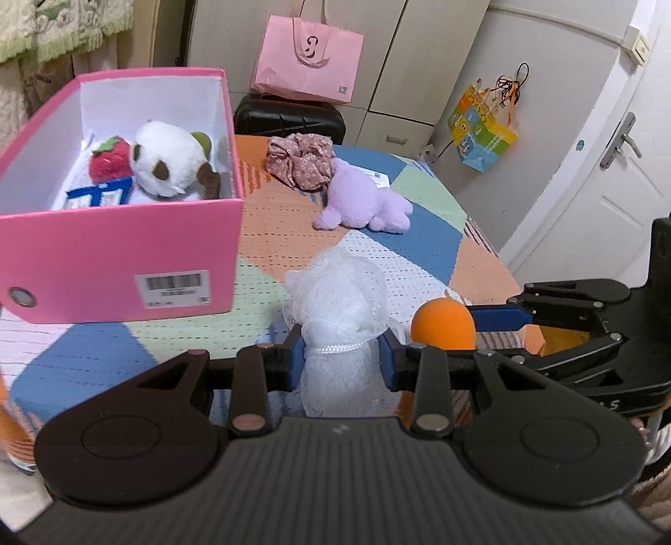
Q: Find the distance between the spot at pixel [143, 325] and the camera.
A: 0.196 m
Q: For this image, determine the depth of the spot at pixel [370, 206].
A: 0.335 m
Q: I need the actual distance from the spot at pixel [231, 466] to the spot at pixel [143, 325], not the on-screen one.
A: 0.198 m
